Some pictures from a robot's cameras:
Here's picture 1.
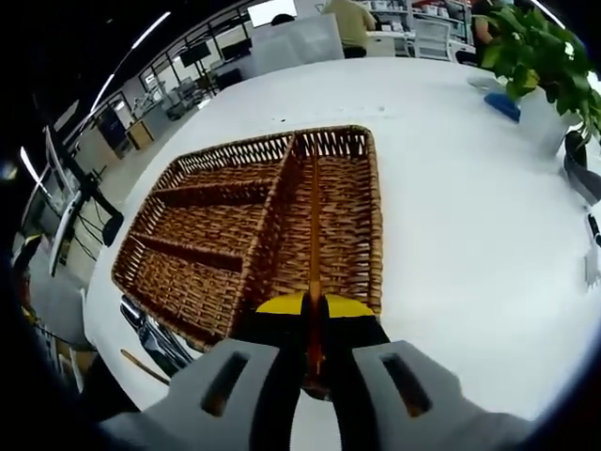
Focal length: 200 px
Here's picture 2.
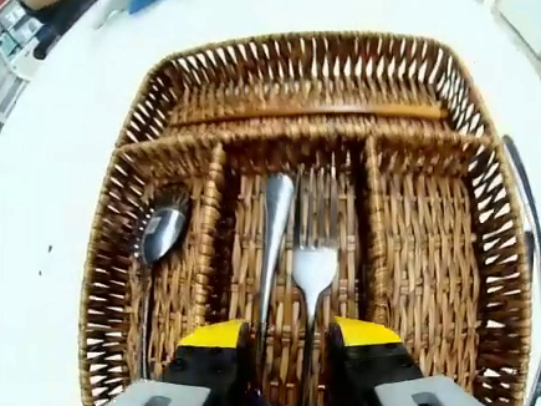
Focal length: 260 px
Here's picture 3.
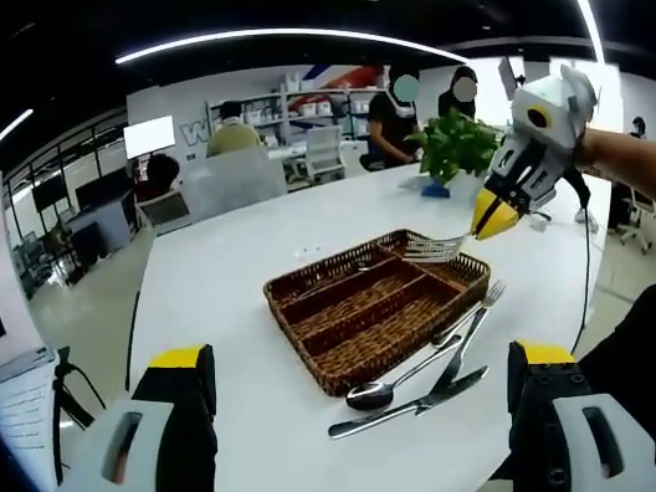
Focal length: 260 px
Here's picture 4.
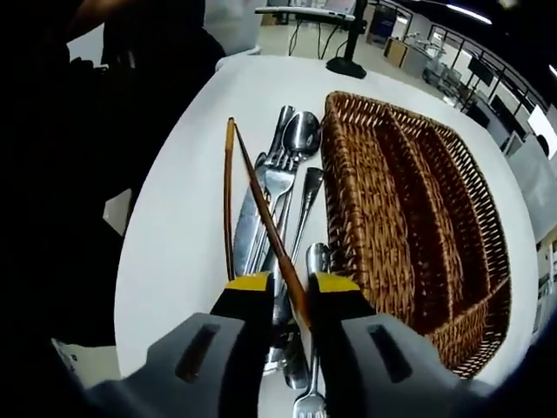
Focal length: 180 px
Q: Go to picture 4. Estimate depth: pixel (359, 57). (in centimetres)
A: 305.0
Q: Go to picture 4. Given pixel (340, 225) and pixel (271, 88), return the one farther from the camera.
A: pixel (271, 88)
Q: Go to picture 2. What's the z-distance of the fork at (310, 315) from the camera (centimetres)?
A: 13.7
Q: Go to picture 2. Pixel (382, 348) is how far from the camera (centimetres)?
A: 8.0
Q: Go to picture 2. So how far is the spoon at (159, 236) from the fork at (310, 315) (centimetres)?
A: 10.9
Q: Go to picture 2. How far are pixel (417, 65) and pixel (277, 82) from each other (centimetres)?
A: 12.0
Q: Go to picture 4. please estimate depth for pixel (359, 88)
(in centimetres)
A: 32.6
